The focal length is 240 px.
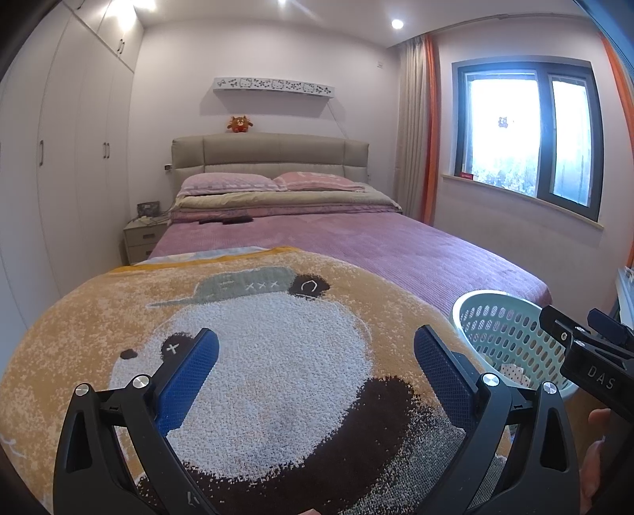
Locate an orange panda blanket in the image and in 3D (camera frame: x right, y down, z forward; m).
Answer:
(254,341), at (-0.063, 0.079, 0.226)

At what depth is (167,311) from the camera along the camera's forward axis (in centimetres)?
24.8

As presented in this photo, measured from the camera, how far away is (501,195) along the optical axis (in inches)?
59.39

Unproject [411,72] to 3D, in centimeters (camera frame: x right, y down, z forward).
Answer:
(103.9, -209.7, 194.7)

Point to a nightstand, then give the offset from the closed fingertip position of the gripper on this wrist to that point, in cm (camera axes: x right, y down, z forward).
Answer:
(141, 238), offset (-146.8, -22.9, 150.7)

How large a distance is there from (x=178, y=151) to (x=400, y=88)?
8.231ft

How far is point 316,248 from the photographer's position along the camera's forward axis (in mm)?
1027

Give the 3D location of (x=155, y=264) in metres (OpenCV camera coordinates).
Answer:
(-0.283, 0.004, 0.357)

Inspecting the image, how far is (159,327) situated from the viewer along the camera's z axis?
222 millimetres

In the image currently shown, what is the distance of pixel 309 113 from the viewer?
2121mm

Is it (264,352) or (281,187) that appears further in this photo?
(281,187)

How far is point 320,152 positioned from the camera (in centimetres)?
214.9

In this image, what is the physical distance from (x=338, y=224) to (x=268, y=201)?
0.49m

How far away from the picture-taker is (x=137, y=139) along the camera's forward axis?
1587mm

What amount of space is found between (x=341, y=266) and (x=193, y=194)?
4.654 ft

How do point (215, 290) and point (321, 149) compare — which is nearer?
point (215, 290)

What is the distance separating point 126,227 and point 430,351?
225.1 centimetres

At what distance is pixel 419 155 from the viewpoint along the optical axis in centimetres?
218.8

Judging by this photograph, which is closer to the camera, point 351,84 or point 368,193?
point 368,193
